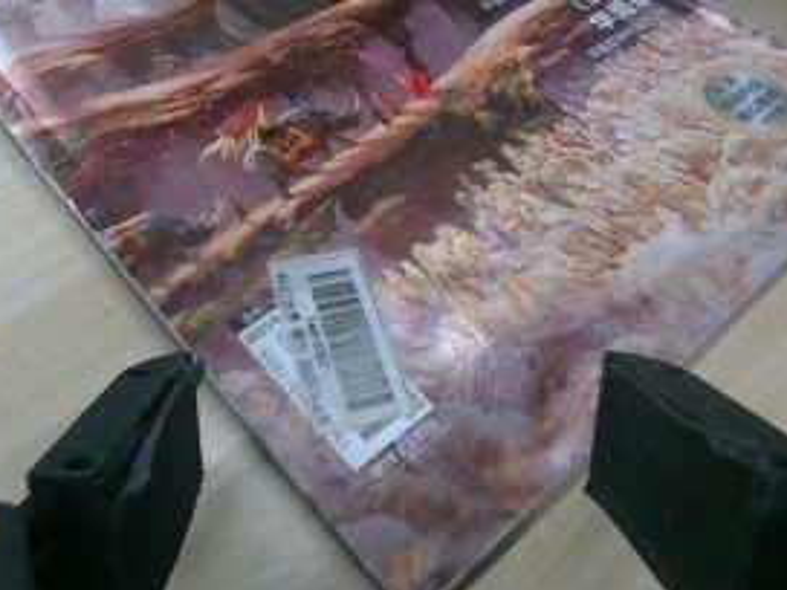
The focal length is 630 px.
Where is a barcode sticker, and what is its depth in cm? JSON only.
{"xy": [354, 391], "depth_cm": 11.9}
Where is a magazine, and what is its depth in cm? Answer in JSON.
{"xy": [418, 195], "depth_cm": 14.5}
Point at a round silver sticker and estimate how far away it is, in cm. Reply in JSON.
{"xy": [750, 99], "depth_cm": 17.0}
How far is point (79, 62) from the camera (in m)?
0.16
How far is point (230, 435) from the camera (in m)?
0.12
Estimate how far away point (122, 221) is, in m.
0.14
